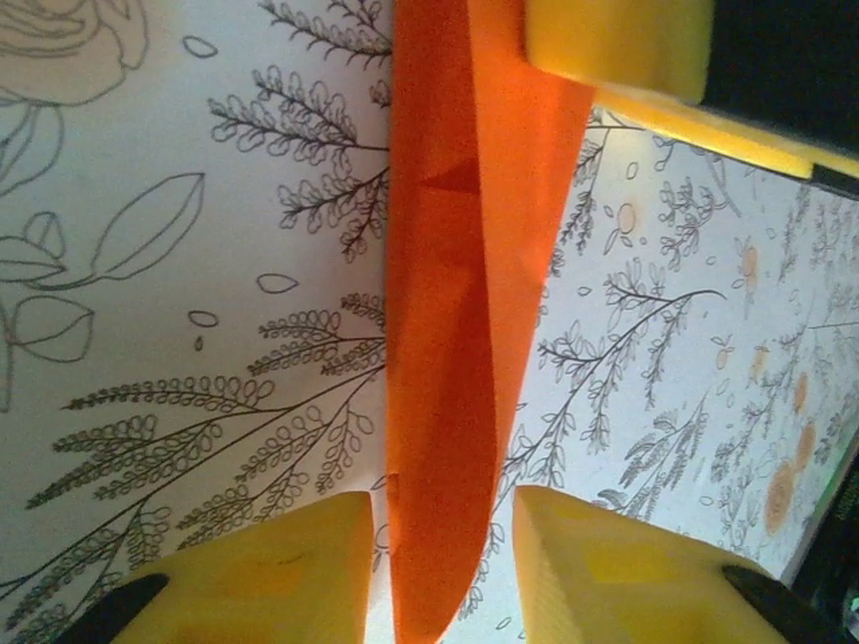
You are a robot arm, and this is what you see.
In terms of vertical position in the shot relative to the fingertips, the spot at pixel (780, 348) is further up.
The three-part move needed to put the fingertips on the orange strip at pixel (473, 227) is 0.01 m right, 0.05 m up and 0.03 m forward.
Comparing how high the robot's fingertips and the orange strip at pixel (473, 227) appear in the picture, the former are lower.
